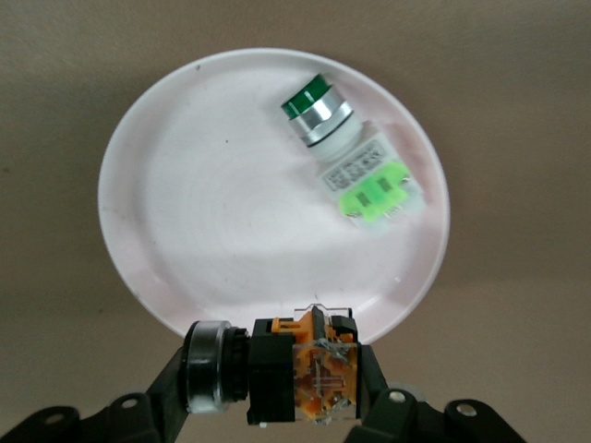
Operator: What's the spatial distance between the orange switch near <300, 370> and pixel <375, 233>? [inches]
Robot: Roughly 4 in.
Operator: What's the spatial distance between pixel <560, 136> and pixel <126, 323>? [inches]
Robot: Roughly 11 in.
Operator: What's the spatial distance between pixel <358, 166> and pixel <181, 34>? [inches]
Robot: Roughly 4 in.
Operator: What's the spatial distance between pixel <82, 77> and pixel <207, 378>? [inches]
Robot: Roughly 6 in.
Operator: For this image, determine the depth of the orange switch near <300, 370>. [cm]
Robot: Roughly 13 cm.
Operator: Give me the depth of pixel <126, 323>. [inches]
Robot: Roughly 10 in.
